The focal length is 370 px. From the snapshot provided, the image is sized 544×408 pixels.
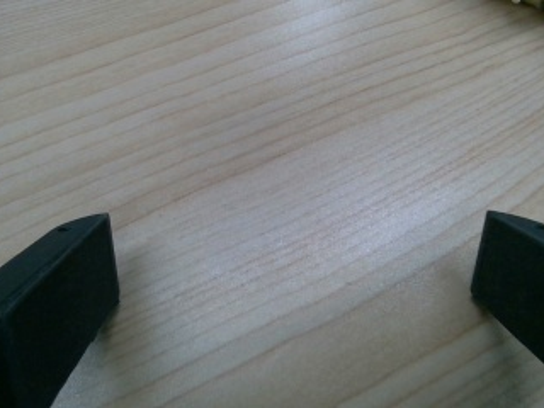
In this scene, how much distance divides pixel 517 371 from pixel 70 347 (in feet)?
0.33

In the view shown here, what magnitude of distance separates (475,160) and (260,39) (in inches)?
3.36

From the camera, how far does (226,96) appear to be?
126mm

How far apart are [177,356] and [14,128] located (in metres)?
0.09

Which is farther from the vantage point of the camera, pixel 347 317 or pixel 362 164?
pixel 362 164

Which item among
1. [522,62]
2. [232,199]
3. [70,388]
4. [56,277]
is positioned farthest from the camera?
[522,62]

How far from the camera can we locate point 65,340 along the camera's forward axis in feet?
0.21

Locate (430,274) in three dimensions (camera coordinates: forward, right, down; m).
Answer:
(0.100, 0.042, 0.019)

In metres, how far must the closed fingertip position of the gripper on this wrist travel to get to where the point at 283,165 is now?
0.02

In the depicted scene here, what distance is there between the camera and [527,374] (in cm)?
9.0

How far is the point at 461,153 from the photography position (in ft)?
0.39

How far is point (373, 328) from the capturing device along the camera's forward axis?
94 mm

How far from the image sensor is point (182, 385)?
0.09 m

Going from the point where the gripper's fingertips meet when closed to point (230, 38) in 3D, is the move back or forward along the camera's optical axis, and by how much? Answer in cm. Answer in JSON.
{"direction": "forward", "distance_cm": 2.4}

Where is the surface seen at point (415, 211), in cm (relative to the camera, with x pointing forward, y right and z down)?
(10.9, 4.1, 0.2)

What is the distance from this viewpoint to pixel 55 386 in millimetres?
62

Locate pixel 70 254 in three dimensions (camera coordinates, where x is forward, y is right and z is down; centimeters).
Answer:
(6.6, -3.7, 0.9)

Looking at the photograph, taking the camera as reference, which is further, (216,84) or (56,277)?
(216,84)

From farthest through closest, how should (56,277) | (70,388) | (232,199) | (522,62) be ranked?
(522,62), (232,199), (70,388), (56,277)

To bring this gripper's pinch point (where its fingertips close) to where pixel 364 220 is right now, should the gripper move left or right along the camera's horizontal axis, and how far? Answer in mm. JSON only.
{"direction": "right", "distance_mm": 22}

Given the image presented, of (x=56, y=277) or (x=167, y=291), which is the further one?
(x=167, y=291)

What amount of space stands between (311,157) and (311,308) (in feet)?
0.15

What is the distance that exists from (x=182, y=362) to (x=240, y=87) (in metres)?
0.09

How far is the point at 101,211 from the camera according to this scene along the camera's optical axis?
0.10m

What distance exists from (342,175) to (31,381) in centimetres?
9.0

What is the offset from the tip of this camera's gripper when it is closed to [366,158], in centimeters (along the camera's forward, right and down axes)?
(0.2, 2.5, -2.2)

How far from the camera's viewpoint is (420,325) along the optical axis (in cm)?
9.4
